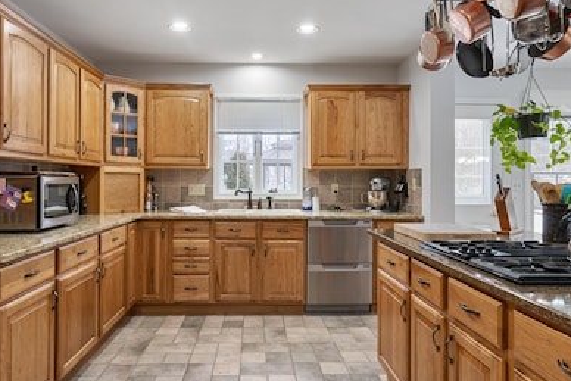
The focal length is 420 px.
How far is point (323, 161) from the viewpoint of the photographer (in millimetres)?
4233

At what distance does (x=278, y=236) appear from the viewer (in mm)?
3823

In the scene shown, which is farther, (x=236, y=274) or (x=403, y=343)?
(x=236, y=274)

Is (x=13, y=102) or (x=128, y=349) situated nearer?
(x=13, y=102)

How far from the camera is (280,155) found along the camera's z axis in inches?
182

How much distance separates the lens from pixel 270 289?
3.82 meters

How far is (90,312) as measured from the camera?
2652 mm

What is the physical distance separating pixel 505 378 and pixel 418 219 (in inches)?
105

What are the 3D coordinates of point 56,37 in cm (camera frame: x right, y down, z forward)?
(-195, -130, 344)

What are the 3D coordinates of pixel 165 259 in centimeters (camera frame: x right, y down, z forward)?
(-108, 62, 374)

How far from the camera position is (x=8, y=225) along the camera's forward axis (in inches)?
94.7

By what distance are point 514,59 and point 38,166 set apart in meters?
3.42

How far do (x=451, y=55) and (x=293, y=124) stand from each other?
259 cm

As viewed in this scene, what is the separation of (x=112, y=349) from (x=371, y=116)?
3.07 meters

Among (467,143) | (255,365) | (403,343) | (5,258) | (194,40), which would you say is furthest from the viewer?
(467,143)

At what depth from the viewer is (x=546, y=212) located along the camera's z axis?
213cm

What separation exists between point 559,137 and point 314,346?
2044 mm

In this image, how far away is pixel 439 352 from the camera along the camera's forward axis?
5.63ft

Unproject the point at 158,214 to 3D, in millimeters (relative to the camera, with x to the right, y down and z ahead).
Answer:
(-1179, 215, 3824)

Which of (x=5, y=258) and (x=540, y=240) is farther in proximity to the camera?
(x=540, y=240)

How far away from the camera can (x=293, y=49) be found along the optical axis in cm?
395

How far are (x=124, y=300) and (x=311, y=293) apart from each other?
1.61 metres

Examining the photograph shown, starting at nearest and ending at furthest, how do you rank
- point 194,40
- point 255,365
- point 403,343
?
point 403,343 → point 255,365 → point 194,40
